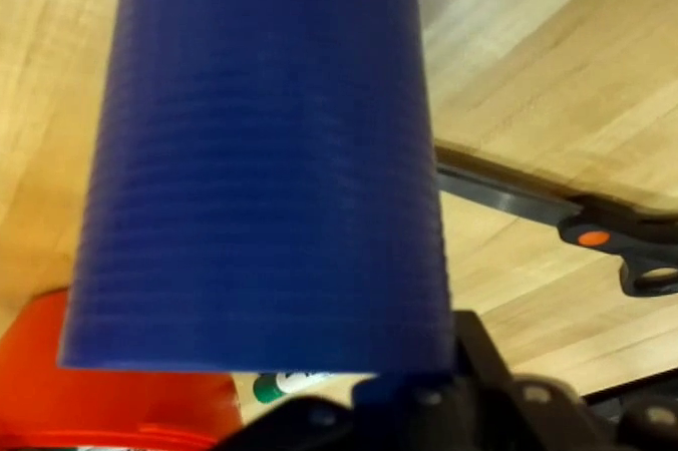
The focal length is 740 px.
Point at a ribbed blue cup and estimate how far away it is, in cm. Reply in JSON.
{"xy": [259, 267], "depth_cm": 11.5}
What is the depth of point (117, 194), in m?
0.13
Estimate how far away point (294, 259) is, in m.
0.12
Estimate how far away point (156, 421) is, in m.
0.31
